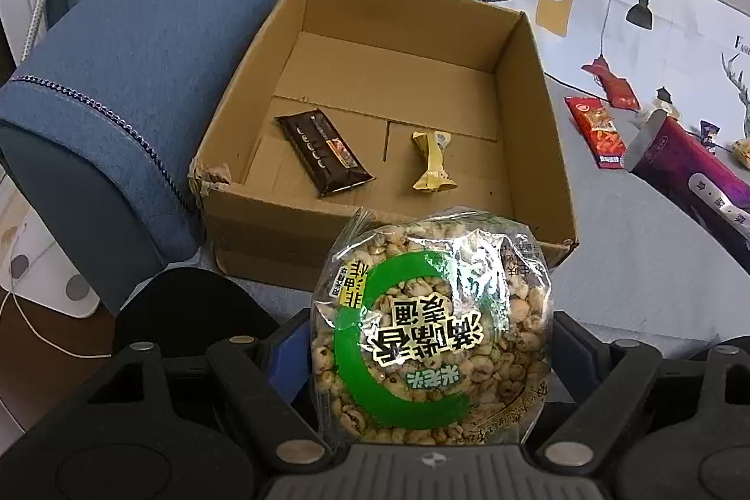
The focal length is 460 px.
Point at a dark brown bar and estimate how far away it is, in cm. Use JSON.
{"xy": [322, 152], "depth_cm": 41.8}
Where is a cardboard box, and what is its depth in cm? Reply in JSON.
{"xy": [265, 233], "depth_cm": 31.1}
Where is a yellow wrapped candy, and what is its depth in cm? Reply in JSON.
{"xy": [432, 160], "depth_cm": 42.0}
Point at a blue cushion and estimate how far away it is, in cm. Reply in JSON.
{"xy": [136, 92], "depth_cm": 27.9}
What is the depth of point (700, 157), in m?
0.193
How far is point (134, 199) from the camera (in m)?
0.268
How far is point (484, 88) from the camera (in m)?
0.568
